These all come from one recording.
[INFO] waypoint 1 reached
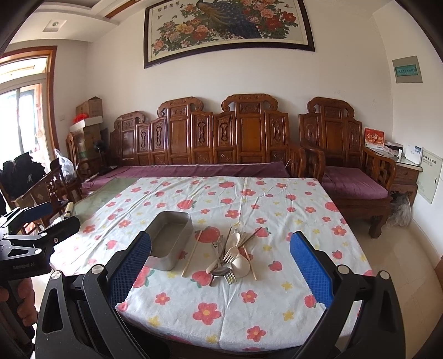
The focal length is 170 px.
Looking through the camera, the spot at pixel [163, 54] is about one hundred forty-one centimetres away.
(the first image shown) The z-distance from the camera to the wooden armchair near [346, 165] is one hundred thirty centimetres.
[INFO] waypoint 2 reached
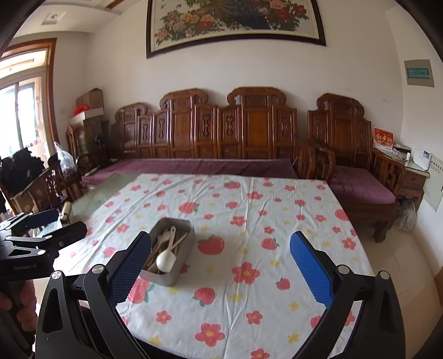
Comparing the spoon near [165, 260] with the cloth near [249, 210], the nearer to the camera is the spoon.
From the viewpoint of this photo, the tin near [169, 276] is thirty-three centimetres away.
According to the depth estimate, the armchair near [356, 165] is one hundred twenty-one centimetres from the camera.
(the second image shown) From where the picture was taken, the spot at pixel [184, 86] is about one hundred forty-eight centimetres away.
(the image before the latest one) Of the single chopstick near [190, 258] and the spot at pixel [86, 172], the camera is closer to the single chopstick near [190, 258].
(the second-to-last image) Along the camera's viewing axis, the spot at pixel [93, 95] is one hundred seventy-six centimetres out.
